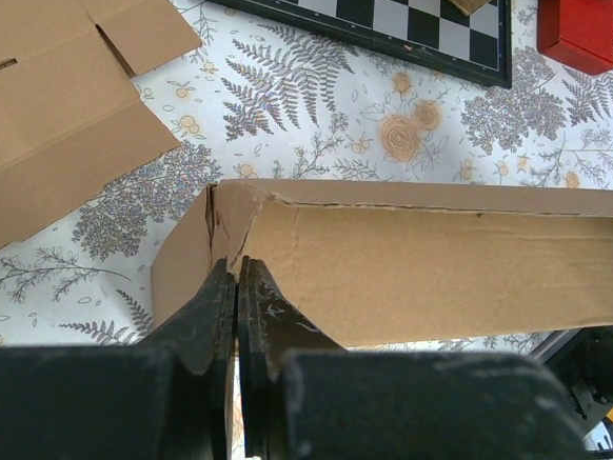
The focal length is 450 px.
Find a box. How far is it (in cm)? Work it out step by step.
Position in the image: (404, 260)
Edges: (422, 339), (426, 184)
Span in the image = √((426 − 422)² + (339 − 184)²) = 155 px
Real span ≈ 6.3 cm
Depth = focal length × real span / span in the image = 450 × 6.3 / 155 = 18.3 cm
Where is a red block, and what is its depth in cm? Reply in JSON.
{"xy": [575, 15], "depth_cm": 48.2}
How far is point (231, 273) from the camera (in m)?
0.124
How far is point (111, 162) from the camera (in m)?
0.287
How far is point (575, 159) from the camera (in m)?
0.480
